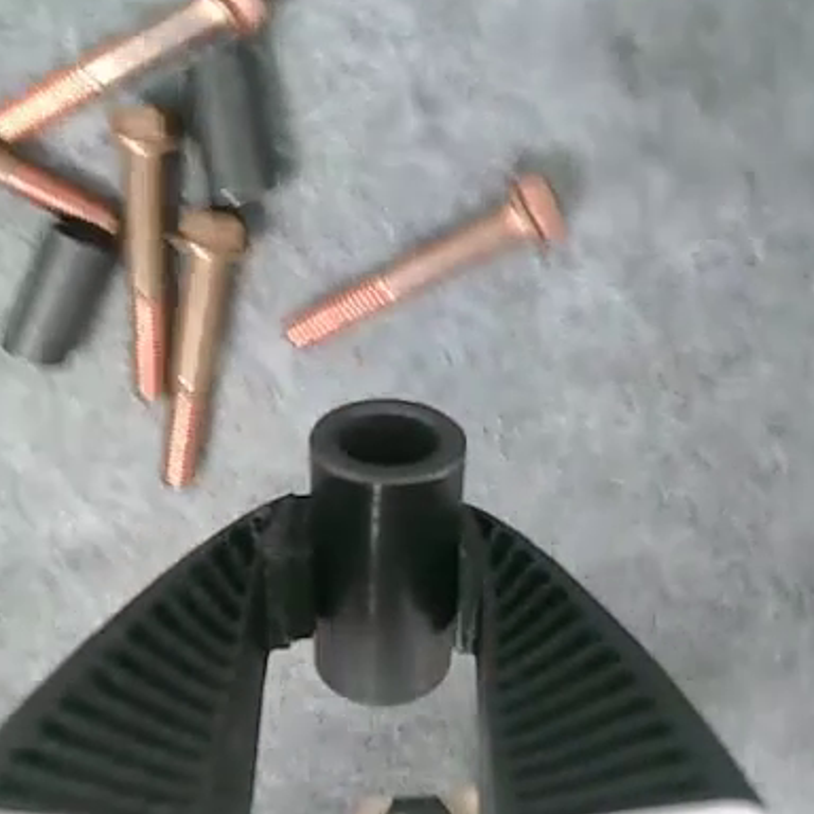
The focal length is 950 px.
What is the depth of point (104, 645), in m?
0.10
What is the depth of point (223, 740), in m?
0.09
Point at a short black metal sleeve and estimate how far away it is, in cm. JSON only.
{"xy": [384, 522], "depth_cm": 11.6}
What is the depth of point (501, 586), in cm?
11.6
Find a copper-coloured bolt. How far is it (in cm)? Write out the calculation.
Position in the image: (531, 217)
Edges: (324, 299), (557, 201)
Apparent size = √((557 − 324)² + (299 − 201)²) = 253 px
Real size ≈ 6.4 cm
Distance from the camera = focal length × real size / apparent size = 950 × 6.4 / 253 = 24.0 cm
